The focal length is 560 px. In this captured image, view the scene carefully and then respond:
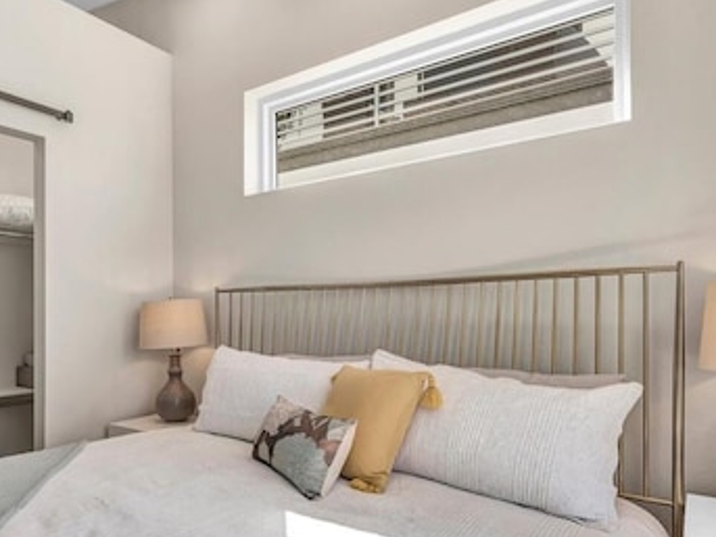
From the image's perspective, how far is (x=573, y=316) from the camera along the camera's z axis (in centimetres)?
212

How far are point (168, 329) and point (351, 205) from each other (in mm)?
1173

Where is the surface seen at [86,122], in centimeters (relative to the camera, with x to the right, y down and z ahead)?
(-148, -78, 295)

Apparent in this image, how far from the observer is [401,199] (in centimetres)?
259

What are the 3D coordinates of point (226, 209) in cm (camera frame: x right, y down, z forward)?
(-77, -32, 317)

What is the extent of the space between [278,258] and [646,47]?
1765 millimetres

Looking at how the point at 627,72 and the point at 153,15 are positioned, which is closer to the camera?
the point at 627,72

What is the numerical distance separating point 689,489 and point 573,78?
157 cm

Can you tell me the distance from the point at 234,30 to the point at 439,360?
2.20 meters

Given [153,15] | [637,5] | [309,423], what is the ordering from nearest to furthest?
[309,423] < [637,5] < [153,15]

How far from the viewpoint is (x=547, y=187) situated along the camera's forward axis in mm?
2254

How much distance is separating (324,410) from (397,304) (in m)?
0.78

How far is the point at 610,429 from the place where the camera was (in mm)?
1551

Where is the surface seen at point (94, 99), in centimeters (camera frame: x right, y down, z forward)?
(-146, -91, 300)

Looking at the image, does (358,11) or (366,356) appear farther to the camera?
(358,11)

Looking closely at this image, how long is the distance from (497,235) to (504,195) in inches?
6.2

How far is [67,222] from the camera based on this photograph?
2.79 m

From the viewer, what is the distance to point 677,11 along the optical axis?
6.92 ft

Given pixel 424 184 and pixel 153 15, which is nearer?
pixel 424 184

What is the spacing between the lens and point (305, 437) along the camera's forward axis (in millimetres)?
1677

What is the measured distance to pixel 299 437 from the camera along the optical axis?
1.69 metres

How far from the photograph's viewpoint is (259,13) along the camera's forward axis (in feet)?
10.4

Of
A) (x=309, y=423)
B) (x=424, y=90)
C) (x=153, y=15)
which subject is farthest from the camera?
(x=153, y=15)
